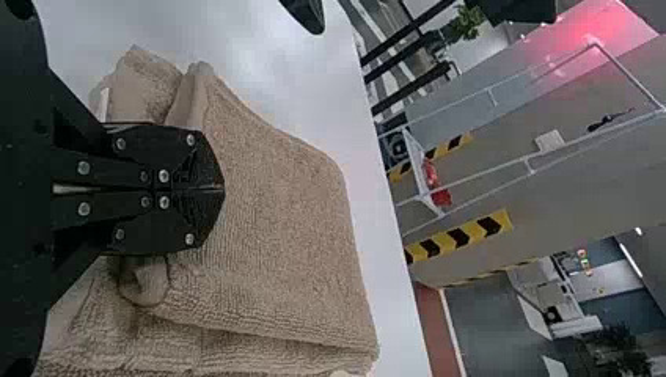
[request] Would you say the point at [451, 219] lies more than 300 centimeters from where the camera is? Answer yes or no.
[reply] no
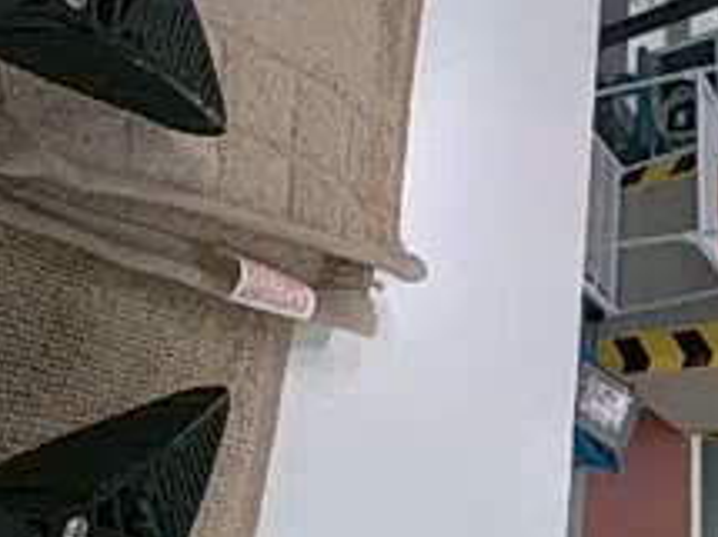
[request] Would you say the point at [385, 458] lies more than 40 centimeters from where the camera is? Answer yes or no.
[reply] no
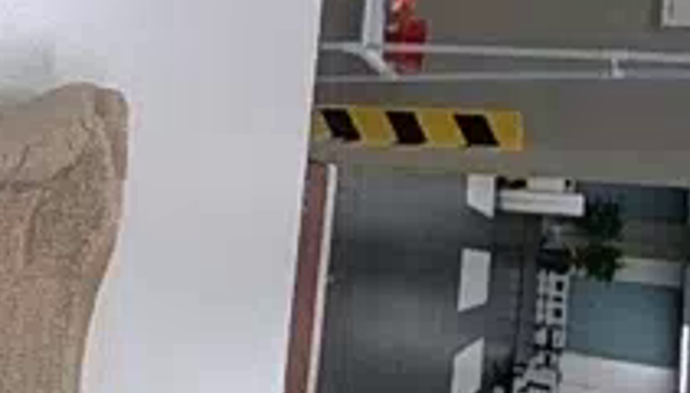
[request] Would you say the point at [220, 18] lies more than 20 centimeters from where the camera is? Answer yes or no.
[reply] yes
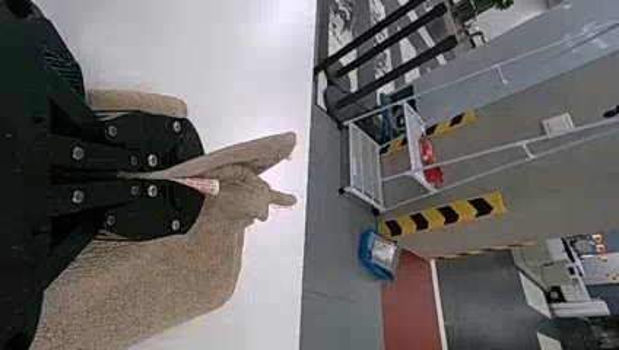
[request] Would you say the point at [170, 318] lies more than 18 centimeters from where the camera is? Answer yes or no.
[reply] yes
